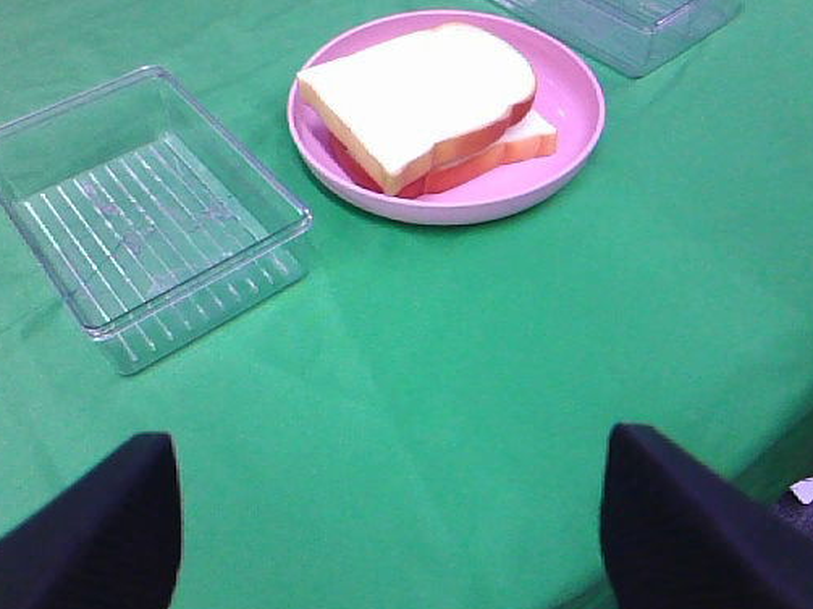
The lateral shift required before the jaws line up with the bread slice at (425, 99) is 30 mm to the right.
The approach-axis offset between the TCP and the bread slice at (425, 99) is 419 mm.
